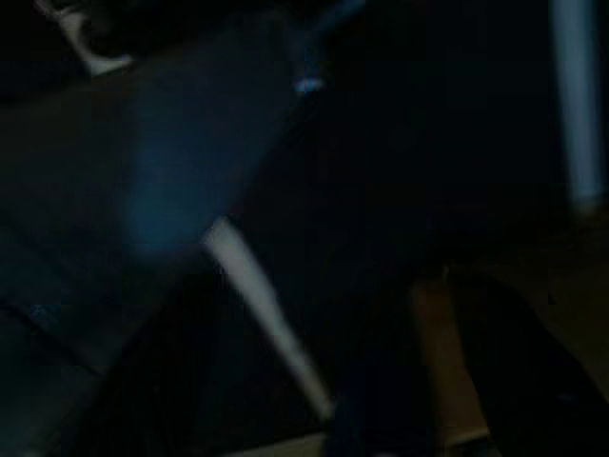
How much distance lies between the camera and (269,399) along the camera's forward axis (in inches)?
31.31

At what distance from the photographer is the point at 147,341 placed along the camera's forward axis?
76 mm
